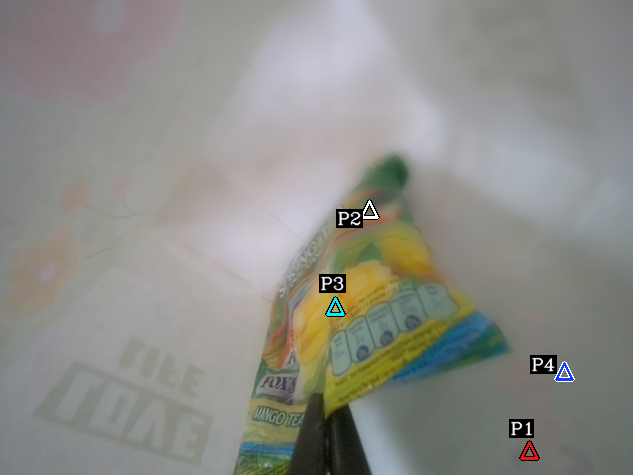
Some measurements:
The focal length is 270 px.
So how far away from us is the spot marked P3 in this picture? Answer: The camera is 10.8 cm from the spot marked P3.
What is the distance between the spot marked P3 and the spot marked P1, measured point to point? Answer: Estimated: 12.2 cm.
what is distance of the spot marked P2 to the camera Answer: Estimated at 13.9 cm.
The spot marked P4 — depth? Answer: That's 12.1 cm.
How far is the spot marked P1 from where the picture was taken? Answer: I'd say 12.1 cm.
